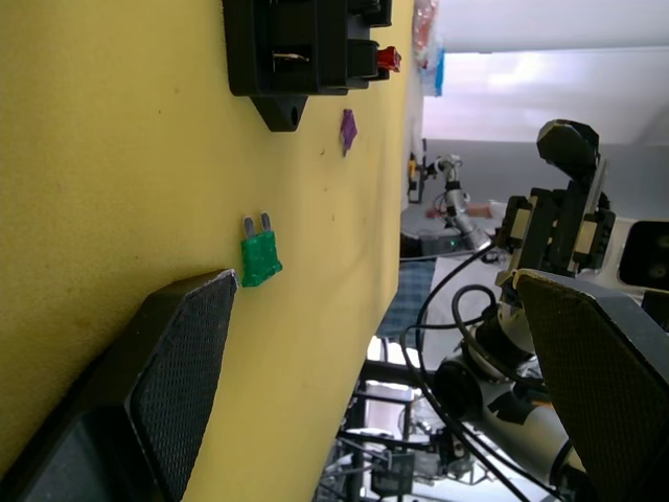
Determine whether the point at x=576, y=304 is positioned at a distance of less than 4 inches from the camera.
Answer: yes
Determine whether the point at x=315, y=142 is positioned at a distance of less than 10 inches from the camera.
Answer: yes
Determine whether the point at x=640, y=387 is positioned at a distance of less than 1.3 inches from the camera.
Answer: no
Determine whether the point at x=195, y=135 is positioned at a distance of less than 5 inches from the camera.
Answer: yes
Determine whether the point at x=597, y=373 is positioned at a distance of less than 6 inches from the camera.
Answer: yes
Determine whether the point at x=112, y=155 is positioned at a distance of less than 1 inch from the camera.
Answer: no
